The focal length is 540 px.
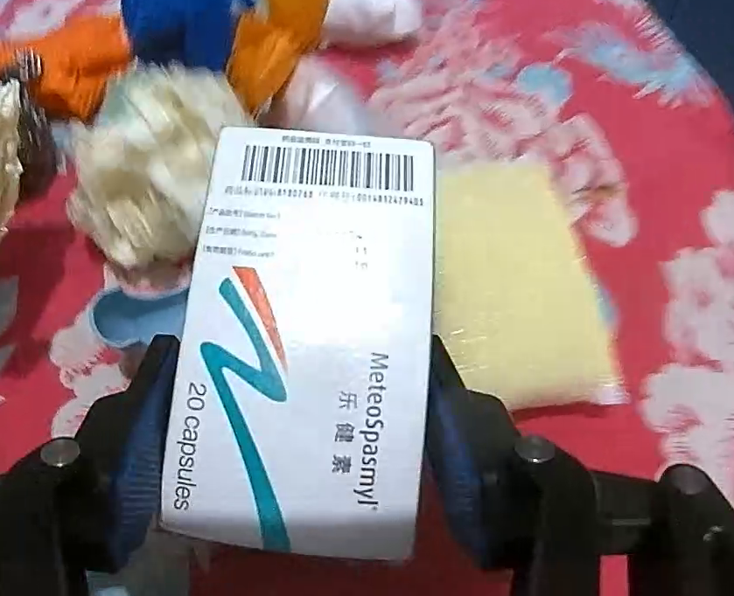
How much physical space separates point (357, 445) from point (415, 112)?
0.527ft

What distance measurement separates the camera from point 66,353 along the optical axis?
5.92 inches

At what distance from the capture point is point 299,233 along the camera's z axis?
0.104 m

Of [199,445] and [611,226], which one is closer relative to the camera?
[199,445]

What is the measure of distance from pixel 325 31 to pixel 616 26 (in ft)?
0.593

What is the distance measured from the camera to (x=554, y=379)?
5.32 inches

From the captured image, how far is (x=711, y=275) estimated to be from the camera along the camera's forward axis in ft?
0.563

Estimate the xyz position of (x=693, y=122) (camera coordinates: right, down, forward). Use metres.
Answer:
(0.164, -0.077, 0.219)

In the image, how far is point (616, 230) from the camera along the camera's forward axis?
0.182 metres

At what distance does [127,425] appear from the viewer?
8.2 cm

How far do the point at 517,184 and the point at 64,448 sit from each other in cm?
15.0

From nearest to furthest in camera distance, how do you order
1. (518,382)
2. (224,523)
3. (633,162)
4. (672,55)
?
1. (224,523)
2. (518,382)
3. (633,162)
4. (672,55)

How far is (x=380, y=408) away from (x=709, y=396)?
0.121 m

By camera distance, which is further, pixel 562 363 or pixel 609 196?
pixel 609 196

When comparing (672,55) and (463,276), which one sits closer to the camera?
(463,276)

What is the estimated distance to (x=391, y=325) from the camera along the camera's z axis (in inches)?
3.93

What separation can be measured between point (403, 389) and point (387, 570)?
5.9 cm

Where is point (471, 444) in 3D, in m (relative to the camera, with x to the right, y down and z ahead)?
(0.018, 0.025, 0.086)

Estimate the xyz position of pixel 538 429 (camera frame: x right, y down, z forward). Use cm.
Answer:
(4.9, 3.8, 14.4)

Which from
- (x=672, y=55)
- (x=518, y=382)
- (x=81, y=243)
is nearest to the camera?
(x=518, y=382)

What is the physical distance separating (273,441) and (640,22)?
32.6 centimetres

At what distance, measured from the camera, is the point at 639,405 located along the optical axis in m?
0.147

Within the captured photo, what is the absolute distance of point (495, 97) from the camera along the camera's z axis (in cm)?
22.3
